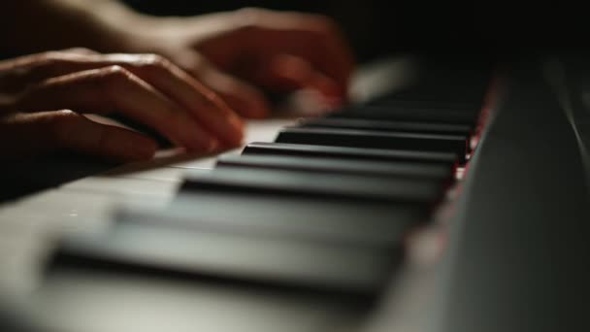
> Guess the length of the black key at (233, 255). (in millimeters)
92
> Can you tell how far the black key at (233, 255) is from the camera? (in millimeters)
231
